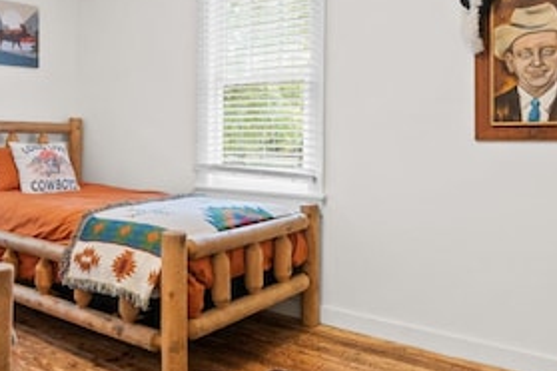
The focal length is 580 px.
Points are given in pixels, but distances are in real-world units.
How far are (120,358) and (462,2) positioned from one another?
7.29 feet

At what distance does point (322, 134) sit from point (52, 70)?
2.16 m

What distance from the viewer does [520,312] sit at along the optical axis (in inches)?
108

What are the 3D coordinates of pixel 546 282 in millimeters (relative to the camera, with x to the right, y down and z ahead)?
(1077, 389, 2678)

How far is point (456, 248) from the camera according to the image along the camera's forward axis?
9.38 feet

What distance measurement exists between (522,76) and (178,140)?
1989 mm

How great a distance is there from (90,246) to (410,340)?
160 centimetres

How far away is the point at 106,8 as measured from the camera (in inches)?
157

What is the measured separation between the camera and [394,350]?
2936 millimetres

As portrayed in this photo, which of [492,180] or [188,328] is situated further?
[492,180]

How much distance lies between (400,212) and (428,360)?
2.22 feet

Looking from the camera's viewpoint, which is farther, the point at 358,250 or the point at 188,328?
the point at 358,250

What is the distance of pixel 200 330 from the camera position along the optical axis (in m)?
2.31

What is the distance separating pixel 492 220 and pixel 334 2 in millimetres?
1305

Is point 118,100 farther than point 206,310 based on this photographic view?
Yes

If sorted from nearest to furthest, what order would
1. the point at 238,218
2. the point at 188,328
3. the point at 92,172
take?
the point at 188,328 < the point at 238,218 < the point at 92,172

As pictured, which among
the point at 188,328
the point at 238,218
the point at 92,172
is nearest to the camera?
the point at 188,328

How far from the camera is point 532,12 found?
2590mm

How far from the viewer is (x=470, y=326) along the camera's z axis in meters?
2.86

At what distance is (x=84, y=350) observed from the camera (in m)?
2.69

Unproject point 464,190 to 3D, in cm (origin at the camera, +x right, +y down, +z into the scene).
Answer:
(81, 1, 282)

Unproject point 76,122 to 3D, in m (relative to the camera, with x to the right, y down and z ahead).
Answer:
(-1.51, -0.47, 4.10)

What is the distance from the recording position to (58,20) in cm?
406
